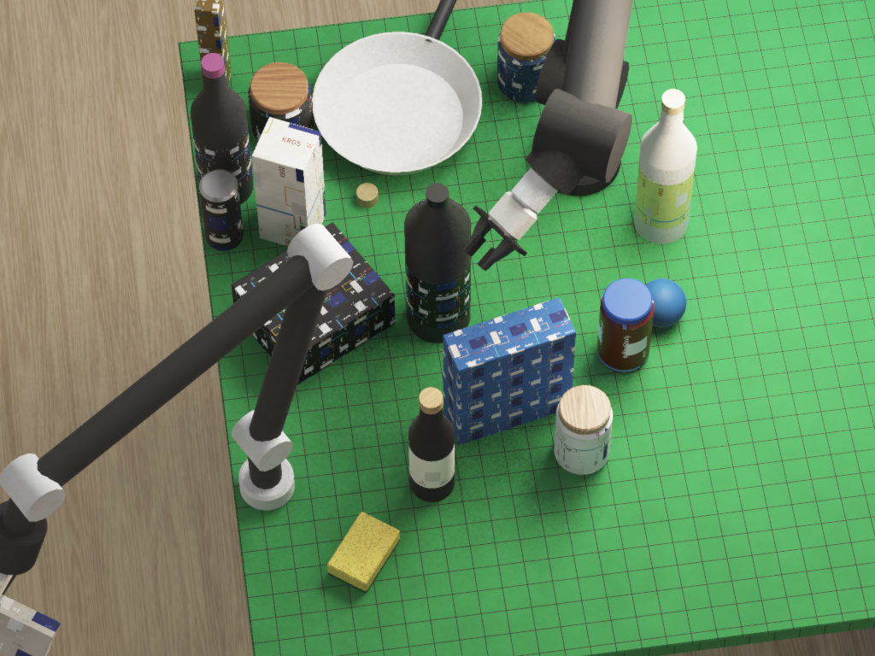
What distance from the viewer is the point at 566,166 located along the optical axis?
4.072 metres

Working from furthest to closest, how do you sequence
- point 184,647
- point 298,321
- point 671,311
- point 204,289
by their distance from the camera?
1. point 204,289
2. point 184,647
3. point 671,311
4. point 298,321

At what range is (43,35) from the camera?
5.790 meters

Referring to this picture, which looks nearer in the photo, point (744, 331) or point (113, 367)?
point (744, 331)

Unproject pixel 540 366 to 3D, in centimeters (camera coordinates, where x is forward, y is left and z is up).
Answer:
(423.0, -13.5, -5.1)

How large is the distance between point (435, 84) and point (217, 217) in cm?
41.7

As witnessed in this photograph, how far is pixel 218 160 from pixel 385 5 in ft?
4.778

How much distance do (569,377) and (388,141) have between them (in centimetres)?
50.5

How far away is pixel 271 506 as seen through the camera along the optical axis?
4.272 meters

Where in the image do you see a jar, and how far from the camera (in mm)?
[279,96], 4498 mm

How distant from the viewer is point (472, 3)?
19.094 feet

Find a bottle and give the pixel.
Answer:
(431,449)

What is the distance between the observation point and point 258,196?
440.5cm

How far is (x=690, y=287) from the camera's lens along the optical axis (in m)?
4.457

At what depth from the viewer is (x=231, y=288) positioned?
4.379 meters

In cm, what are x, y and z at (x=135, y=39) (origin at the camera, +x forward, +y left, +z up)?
(578.4, 54.1, 51.6)

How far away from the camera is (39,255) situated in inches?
218.67

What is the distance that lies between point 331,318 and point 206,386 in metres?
1.111
